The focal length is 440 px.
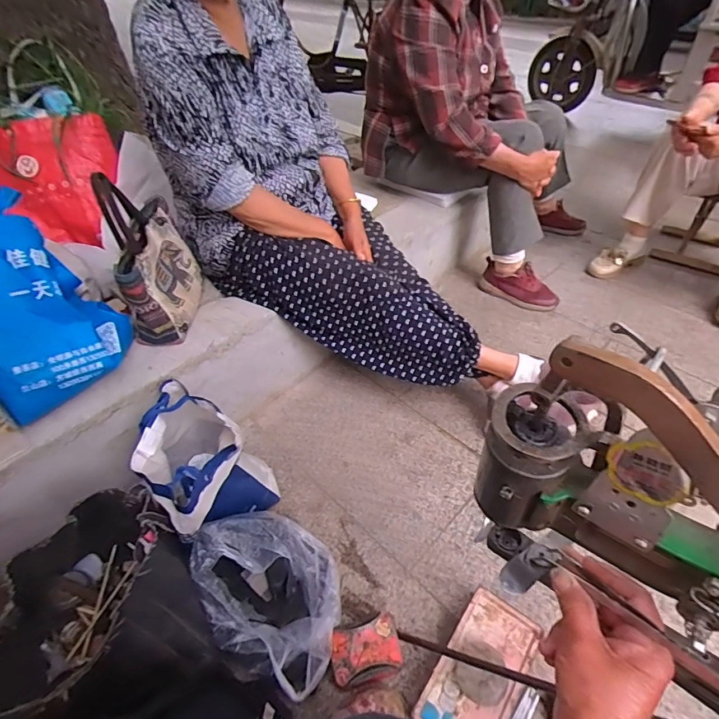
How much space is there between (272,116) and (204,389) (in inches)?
25.04

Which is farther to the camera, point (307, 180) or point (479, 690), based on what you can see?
point (307, 180)

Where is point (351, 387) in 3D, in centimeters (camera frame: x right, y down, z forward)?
(-2.3, 7.8, 123.9)

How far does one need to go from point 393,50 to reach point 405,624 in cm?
134.3

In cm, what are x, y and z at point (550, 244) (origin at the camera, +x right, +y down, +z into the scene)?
(75.6, -45.3, 173.2)

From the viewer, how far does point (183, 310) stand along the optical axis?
39.63 inches

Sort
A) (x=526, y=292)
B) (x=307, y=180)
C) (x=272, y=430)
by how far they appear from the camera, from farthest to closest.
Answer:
(x=526, y=292)
(x=272, y=430)
(x=307, y=180)

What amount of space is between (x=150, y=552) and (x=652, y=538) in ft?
2.168

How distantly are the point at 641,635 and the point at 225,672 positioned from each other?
0.674 m

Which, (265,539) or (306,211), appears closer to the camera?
(265,539)

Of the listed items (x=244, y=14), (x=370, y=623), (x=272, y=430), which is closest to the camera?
(x=370, y=623)

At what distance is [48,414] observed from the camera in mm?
863

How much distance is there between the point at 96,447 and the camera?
2.939ft

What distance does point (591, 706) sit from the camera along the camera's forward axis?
0.283 m

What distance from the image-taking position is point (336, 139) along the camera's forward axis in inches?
41.79

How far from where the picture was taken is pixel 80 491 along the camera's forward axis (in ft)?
2.956

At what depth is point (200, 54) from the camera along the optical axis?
77.7 cm

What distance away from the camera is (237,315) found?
3.502 ft

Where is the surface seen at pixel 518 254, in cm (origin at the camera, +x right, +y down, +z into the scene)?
(49.9, -33.0, 137.8)

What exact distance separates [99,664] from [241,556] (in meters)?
0.268

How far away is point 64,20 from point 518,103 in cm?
125.5

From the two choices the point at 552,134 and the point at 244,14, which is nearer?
the point at 244,14

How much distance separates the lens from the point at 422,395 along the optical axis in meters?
1.175
